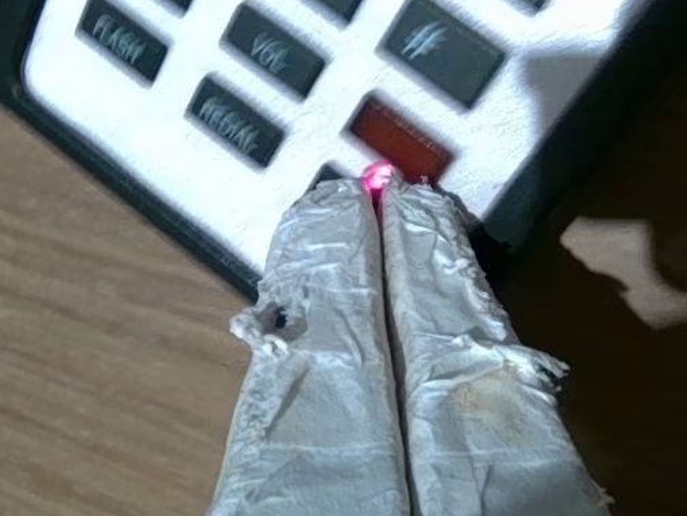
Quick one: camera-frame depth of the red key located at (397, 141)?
Looks like 115 millimeters.
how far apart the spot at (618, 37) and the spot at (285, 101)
Best guess: 42 millimeters.
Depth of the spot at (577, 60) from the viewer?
104 millimeters or so.
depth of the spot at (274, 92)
About 117 millimeters.
